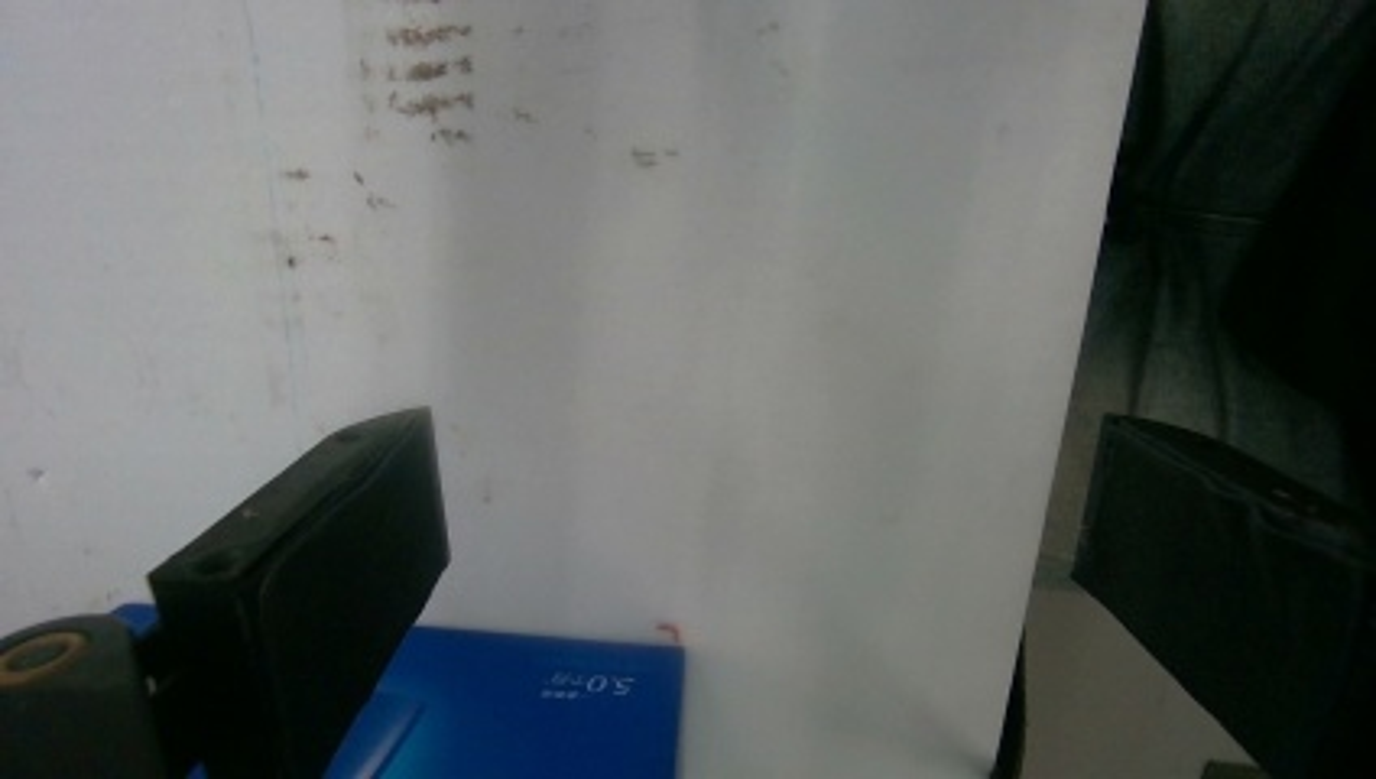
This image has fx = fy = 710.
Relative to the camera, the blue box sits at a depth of 25.5 centimetres.
